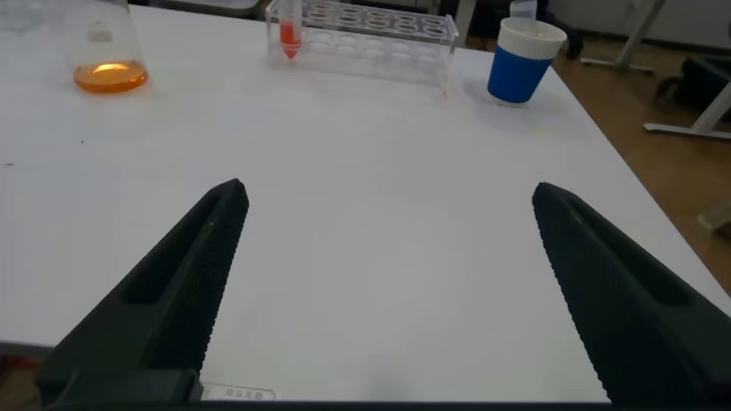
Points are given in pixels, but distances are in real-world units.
* **d(pixel (507, 225), pixel (370, 69)):** 30.1 cm
* **pixel (645, 125) depth (from camera):** 206.1 cm
* **camera range to pixel (652, 63):** 293.8 cm
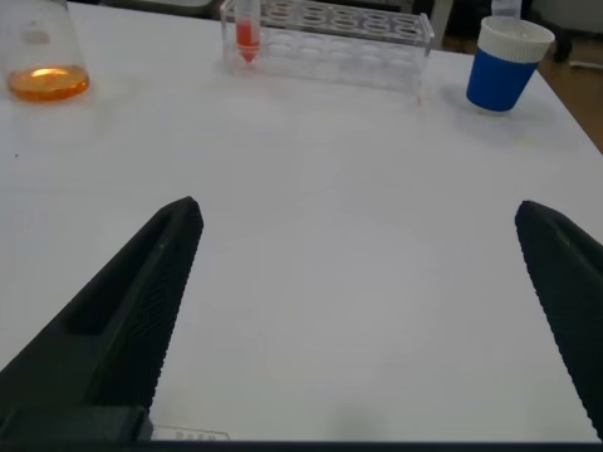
* **d(pixel (403, 173), pixel (62, 188)):** 28.9 cm
* **pixel (62, 188) depth (from camera):** 33.5 cm
* **camera range to pixel (486, 284):** 28.6 cm
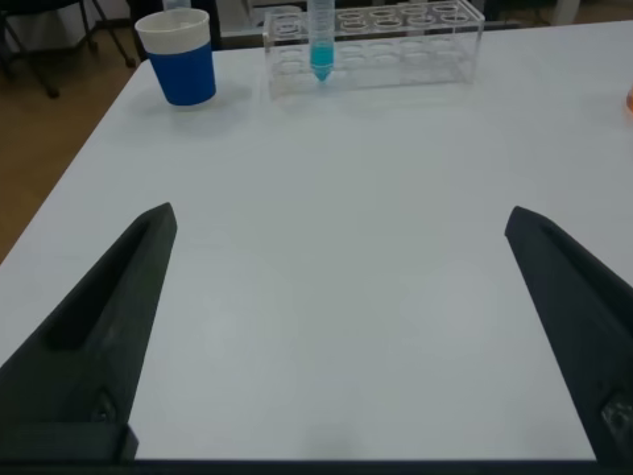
* **d(pixel (613, 40), pixel (487, 310)):** 52.2 cm
* **pixel (541, 409) depth (from camera):** 22.4 cm
* **camera range to pixel (127, 61):** 253.0 cm
